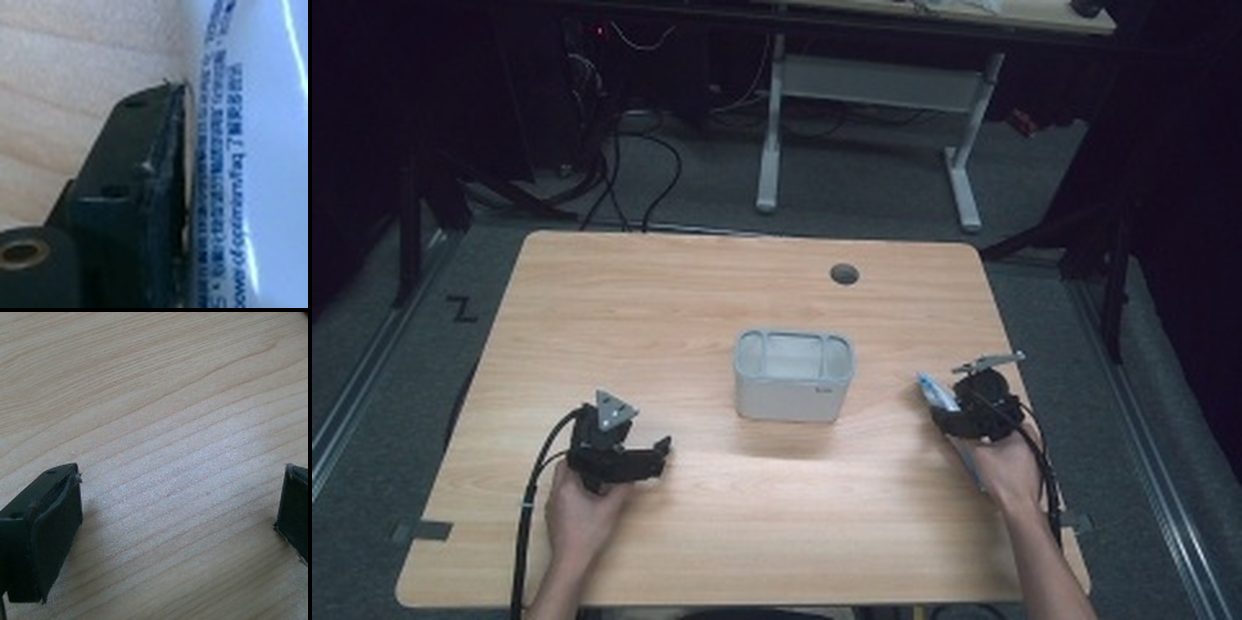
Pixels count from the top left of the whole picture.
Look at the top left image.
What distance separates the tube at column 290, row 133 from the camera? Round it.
8 cm

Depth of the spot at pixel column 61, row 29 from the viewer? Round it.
13 cm

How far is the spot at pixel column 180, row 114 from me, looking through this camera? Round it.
9 cm

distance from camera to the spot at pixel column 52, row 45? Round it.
13 cm

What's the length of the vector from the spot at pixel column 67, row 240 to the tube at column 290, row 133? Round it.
3 cm

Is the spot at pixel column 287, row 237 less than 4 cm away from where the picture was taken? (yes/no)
no

